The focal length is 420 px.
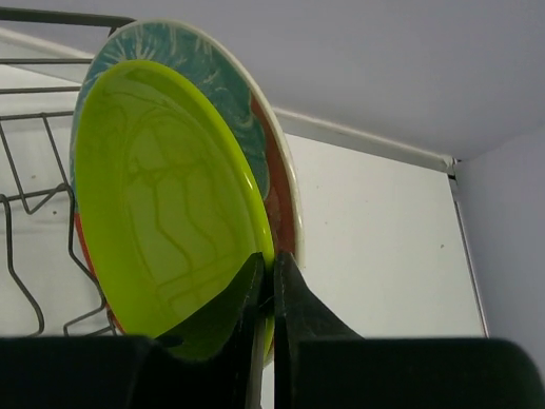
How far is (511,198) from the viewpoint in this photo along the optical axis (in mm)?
644

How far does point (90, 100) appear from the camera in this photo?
201 mm

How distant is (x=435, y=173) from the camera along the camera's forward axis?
2.139ft

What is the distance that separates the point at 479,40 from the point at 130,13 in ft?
1.11

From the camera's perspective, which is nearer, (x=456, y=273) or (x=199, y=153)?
(x=199, y=153)

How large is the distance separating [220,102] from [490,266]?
1.994ft

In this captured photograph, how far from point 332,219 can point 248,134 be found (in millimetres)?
307

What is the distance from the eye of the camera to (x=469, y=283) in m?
0.61

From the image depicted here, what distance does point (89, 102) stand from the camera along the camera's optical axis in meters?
0.20

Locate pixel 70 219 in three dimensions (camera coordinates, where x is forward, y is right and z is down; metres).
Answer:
(0.329, -0.158, 0.012)

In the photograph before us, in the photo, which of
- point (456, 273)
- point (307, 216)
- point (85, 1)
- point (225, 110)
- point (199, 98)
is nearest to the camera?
point (199, 98)

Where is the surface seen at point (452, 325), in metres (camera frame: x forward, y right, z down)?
(0.554, 0.245, 0.164)

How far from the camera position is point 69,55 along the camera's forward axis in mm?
373

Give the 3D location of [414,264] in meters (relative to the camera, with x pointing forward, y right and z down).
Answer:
(0.549, 0.190, 0.080)

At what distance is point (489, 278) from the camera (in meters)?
0.66

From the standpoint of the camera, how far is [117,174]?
222mm

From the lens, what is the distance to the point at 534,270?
60.3 cm

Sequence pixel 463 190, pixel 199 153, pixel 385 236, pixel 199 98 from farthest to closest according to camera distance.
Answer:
pixel 463 190
pixel 385 236
pixel 199 153
pixel 199 98

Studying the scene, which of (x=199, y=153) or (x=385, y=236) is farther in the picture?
(x=385, y=236)

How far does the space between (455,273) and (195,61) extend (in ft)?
1.71

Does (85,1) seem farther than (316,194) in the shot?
No

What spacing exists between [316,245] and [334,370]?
43.5 centimetres

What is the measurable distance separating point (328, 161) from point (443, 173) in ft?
0.83
